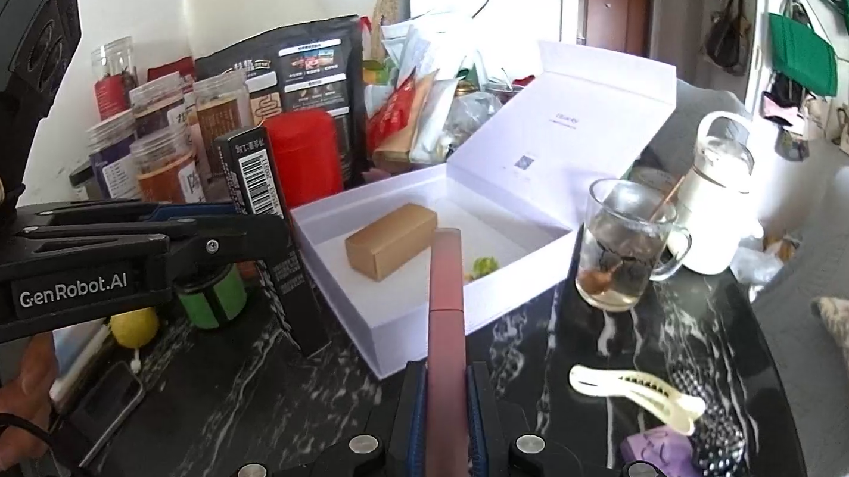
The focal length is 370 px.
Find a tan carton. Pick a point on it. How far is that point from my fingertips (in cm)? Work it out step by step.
Where the fingertips would meet: pixel (448, 376), depth ≈ 12.9 cm
Tan carton: pixel (392, 242), depth ≈ 36.4 cm
Forward = object depth - fingertip depth = 36.4 - 12.9 = 23.5 cm
Right of the fingertips ≈ -5.5 cm
Down from the fingertips ≈ -7.0 cm
Distance = √(forward² + right² + down²) = √(23.5² + (-5.5)² + (-7.0)²) = 25.1 cm
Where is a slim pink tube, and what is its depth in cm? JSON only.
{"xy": [445, 376], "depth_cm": 11.6}
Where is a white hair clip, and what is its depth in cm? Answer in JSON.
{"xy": [633, 393], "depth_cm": 24.4}
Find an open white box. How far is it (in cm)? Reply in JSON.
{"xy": [395, 340], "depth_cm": 26.9}
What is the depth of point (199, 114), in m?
0.28
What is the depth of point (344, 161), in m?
0.50
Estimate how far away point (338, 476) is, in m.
0.06
